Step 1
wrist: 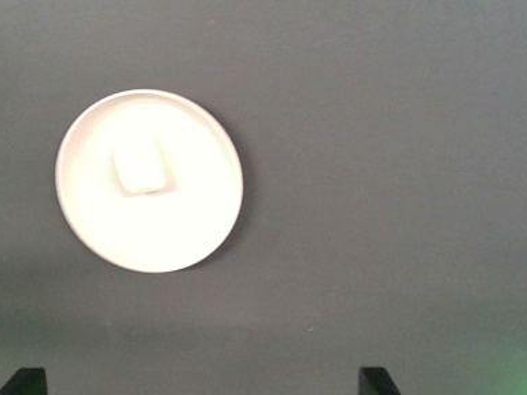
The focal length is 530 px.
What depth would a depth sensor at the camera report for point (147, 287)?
About 607 millimeters.
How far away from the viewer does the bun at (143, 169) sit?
About 541 millimeters.
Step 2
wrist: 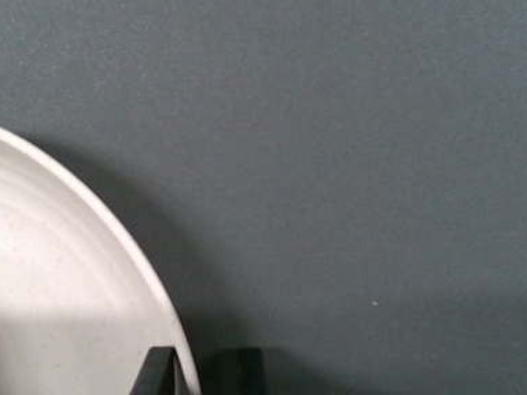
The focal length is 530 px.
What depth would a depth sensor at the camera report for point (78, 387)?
About 164 millimeters.
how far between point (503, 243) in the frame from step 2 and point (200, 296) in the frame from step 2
About 91 millimeters.
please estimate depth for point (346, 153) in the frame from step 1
About 564 millimeters.
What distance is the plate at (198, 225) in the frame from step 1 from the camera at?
About 566 millimeters.
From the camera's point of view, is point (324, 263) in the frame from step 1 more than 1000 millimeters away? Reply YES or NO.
NO.
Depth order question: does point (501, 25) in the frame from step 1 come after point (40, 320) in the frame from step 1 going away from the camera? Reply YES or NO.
NO.
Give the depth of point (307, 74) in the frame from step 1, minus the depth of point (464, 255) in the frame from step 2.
386 millimeters.
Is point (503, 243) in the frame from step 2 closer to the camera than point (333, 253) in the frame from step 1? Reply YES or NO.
YES.
